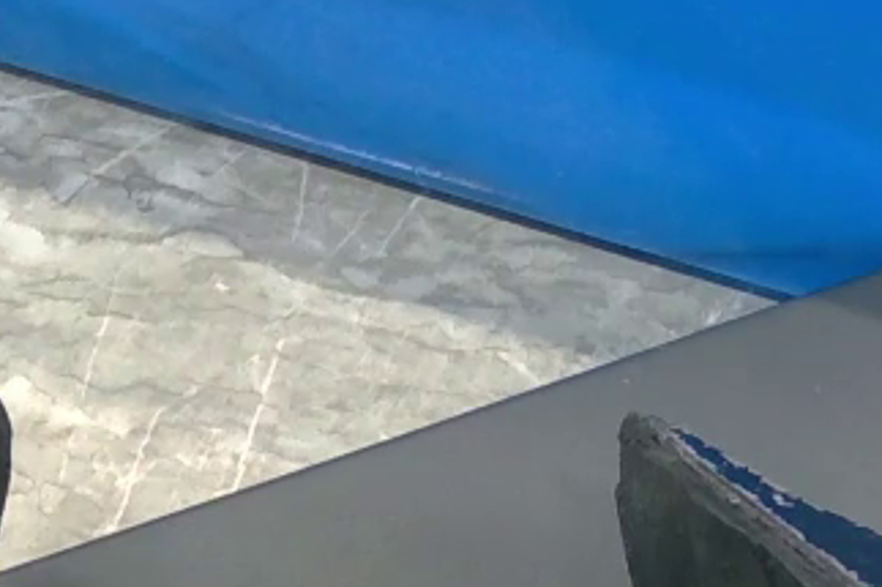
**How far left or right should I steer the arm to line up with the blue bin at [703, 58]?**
78 mm right

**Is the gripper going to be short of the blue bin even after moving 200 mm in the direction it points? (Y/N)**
N

